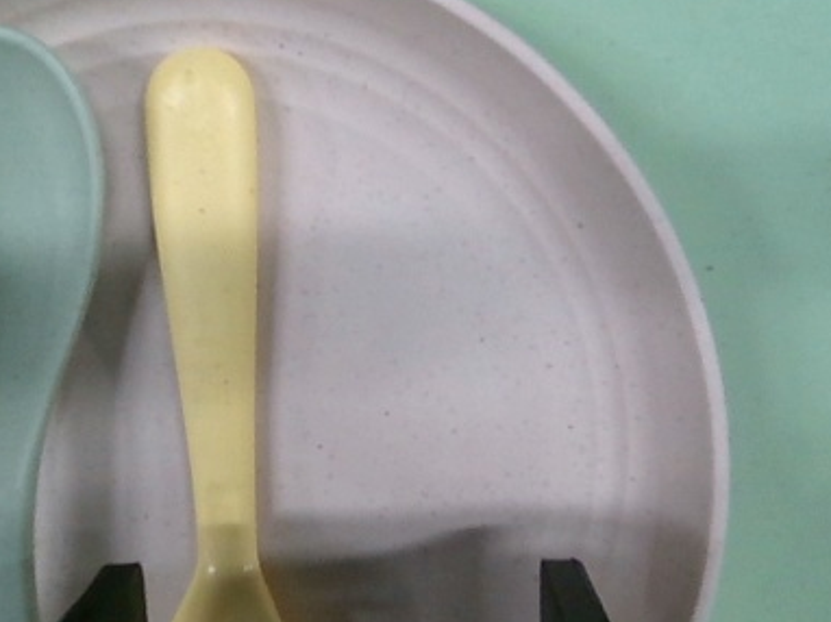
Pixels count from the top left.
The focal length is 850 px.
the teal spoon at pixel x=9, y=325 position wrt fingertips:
left: 2.5 inches, up: 2.0 inches, forward: 0.2 inches
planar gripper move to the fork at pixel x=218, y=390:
left: 1.0 inches, up: 1.5 inches
